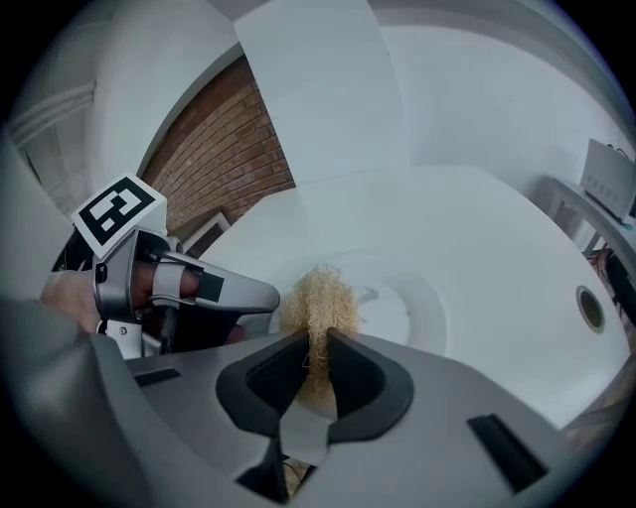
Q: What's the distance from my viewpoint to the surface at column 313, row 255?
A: 21.7 centimetres
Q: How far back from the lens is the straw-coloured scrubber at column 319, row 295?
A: 11.3 centimetres
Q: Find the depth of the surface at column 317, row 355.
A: 9.8 centimetres
